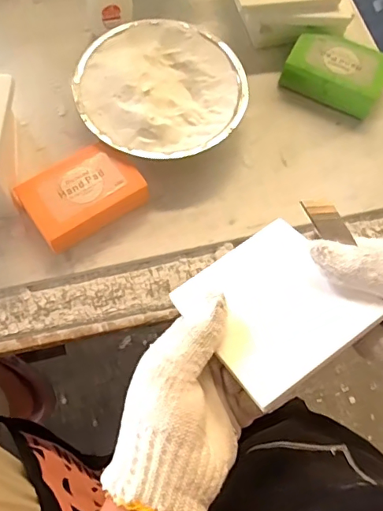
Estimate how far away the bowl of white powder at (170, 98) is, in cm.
43.5
